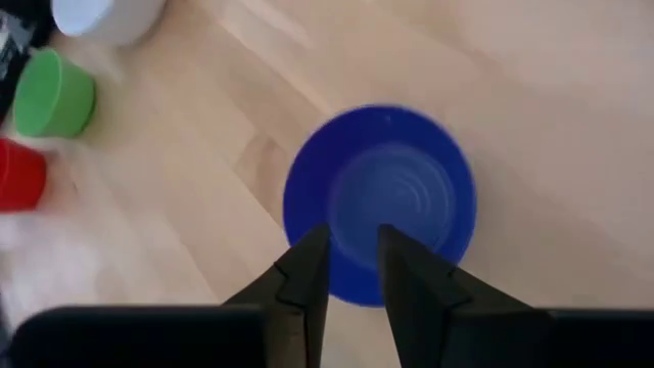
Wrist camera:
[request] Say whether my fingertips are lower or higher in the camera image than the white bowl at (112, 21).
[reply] lower
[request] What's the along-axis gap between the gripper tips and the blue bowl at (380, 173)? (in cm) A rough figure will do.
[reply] 12 cm
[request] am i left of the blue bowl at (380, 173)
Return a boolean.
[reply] true
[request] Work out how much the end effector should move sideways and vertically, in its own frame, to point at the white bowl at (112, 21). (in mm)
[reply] 246 mm left; 96 mm up
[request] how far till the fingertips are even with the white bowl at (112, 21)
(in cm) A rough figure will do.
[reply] 31 cm
